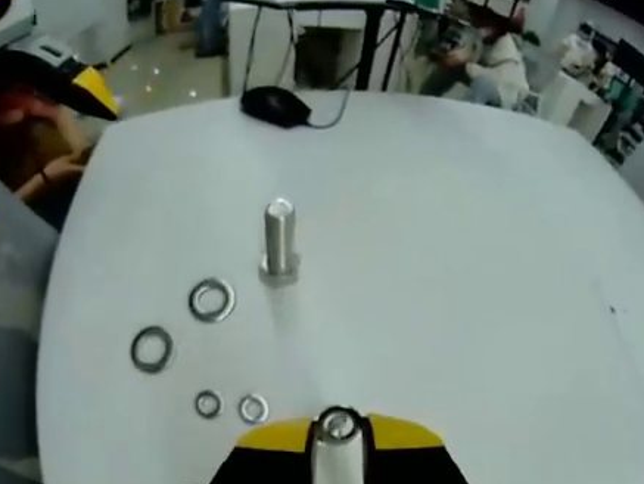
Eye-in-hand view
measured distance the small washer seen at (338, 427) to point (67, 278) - 10.5 inches
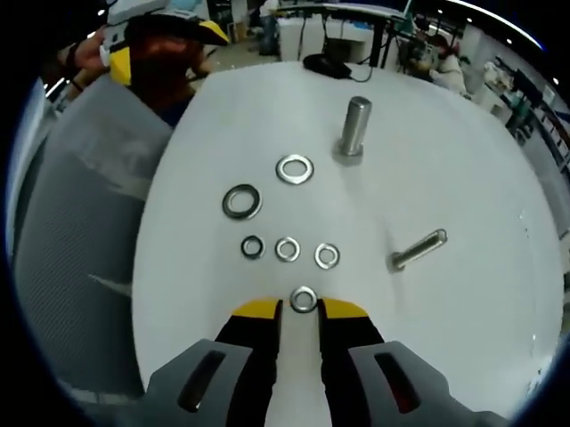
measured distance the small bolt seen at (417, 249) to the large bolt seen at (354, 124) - 4.4 inches
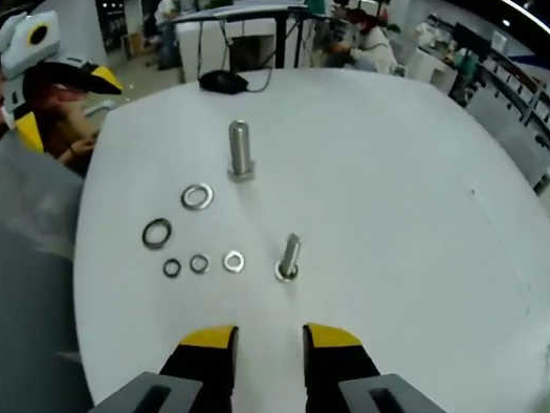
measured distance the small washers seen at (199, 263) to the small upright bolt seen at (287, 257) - 3.3 inches
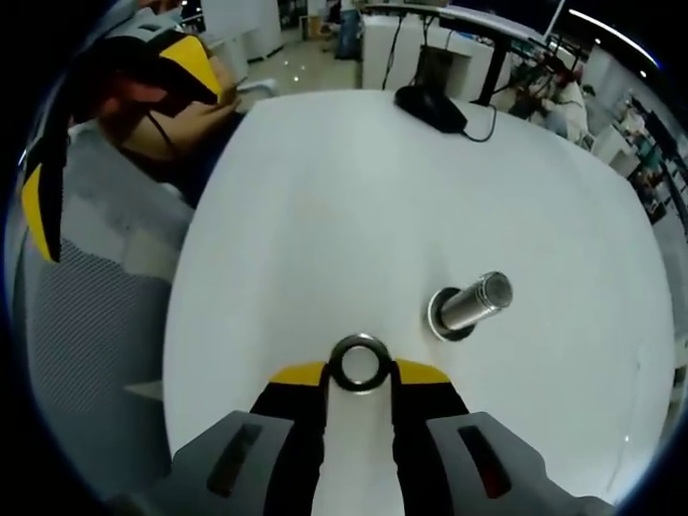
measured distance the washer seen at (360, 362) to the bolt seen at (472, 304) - 3.1 inches
